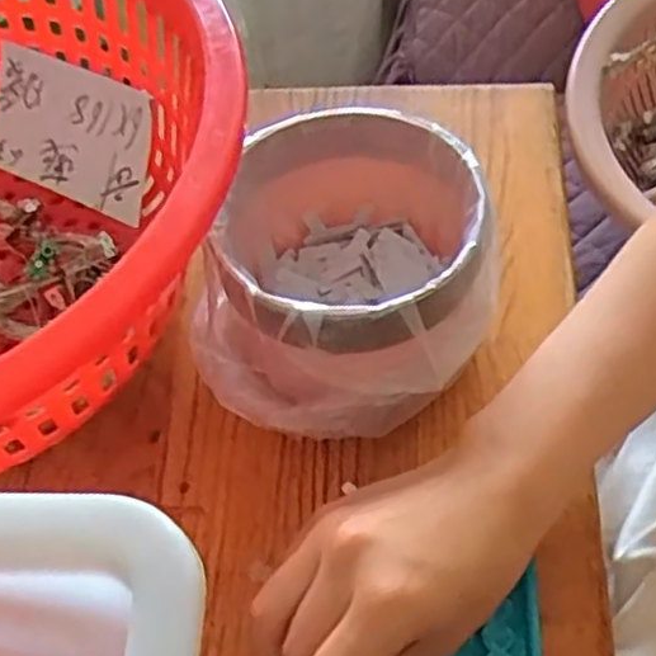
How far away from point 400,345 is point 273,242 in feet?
0.375

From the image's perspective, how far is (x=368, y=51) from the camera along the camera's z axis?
2.955 ft

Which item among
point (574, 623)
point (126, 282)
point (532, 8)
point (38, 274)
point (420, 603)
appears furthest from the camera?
point (532, 8)

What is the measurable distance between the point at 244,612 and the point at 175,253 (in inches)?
5.83

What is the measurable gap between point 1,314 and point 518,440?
26.0cm

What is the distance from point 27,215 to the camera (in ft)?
1.470

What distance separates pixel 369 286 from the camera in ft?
1.352

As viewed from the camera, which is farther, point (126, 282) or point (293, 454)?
point (293, 454)

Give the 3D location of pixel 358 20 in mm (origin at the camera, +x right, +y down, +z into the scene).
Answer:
(31, -299, 867)

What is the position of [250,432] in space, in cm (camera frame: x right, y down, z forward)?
(-3.6, 4.8, 38.6)

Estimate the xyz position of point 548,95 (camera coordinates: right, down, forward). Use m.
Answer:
(0.127, -0.132, 0.499)

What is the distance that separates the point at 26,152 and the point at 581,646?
0.386 meters

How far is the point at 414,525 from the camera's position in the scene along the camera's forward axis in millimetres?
284

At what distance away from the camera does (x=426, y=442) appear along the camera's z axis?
0.376m

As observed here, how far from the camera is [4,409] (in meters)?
0.270

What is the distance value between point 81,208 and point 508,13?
0.435 m

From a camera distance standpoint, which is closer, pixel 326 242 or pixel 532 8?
pixel 326 242

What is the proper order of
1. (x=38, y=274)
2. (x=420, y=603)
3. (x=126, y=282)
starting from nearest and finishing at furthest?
(x=420, y=603) < (x=126, y=282) < (x=38, y=274)

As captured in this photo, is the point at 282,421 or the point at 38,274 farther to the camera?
the point at 38,274

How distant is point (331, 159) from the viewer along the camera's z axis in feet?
1.311

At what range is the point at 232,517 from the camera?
0.363 meters

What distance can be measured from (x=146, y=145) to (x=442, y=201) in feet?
0.528

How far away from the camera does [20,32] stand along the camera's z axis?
480 mm
